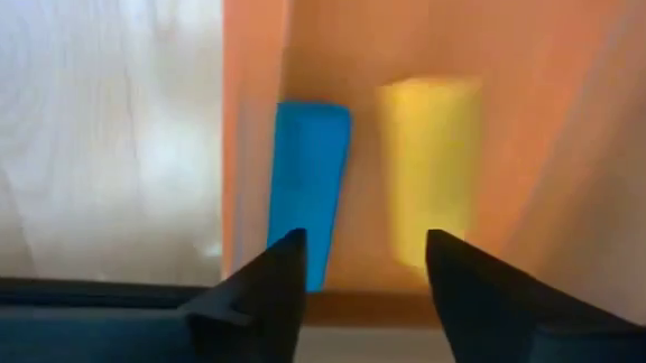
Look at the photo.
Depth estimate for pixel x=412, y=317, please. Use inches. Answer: About 6.1 in.
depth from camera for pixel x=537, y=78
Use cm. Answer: About 12.2 cm.
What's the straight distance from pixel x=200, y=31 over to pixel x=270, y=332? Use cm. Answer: About 8.7 cm.
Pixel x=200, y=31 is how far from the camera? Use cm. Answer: About 10.7 cm.
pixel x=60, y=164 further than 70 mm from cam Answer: Yes.
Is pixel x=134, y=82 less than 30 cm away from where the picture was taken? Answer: Yes.
